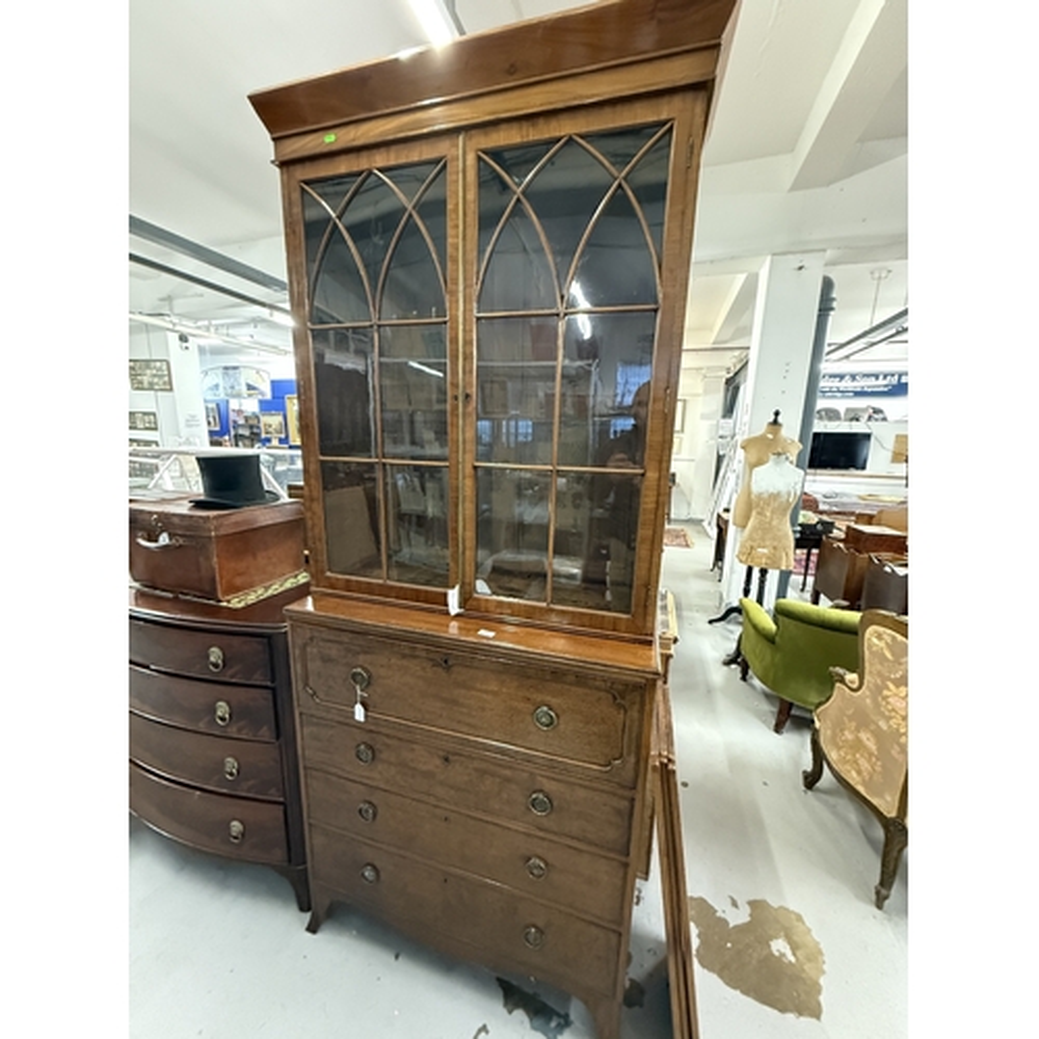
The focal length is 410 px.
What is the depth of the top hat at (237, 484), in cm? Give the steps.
Edges: (194, 499), (280, 499)
Real size ≈ 28.5 cm
Size in pixels = 280 - 194 = 86 px
Distance from the camera = focal length · real size / size in pixels = 410 · 28.5 / 86 = 135.9 cm
